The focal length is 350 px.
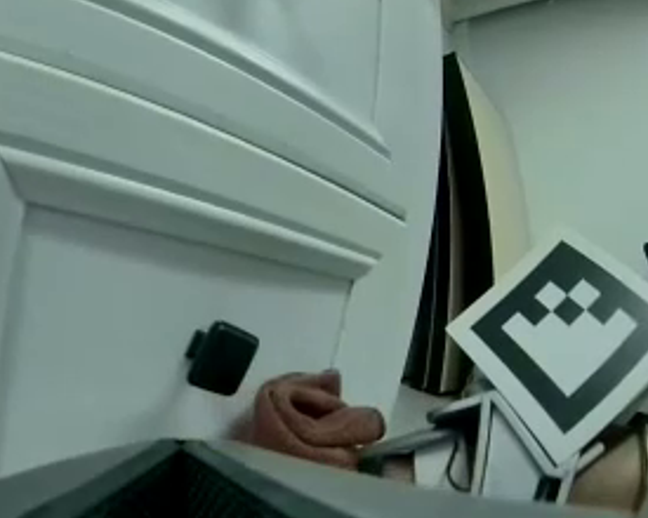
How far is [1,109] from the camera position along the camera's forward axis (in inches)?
3.05

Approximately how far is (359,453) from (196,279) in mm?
108

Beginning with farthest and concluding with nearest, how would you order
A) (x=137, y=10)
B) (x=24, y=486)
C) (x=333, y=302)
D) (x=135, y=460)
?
(x=333, y=302) → (x=137, y=10) → (x=135, y=460) → (x=24, y=486)

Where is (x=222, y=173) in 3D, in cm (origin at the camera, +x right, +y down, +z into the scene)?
(-4.2, -3.8, 15.0)

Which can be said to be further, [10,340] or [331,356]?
[331,356]

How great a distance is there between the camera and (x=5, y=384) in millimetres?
88

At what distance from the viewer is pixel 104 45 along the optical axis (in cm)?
10.7

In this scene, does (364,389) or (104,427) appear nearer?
(104,427)

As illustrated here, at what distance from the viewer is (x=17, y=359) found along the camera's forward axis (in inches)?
3.62

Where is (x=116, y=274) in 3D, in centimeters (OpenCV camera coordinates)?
(-7.9, 0.6, 12.2)

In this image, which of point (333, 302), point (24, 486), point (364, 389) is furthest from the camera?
point (364, 389)

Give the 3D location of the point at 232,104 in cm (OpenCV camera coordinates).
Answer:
(-3.9, -7.3, 15.6)

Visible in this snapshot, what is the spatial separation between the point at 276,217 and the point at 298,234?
17 mm

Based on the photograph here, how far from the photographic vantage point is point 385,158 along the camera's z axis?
260 mm

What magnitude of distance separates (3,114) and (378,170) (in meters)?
0.222

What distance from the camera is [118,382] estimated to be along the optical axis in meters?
0.127

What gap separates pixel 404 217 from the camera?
0.931 ft

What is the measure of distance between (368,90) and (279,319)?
169mm

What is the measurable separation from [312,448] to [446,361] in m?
1.712

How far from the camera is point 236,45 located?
159mm

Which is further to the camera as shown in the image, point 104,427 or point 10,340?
point 104,427

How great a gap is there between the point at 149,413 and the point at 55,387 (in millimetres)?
48

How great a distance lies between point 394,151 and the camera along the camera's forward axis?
270mm
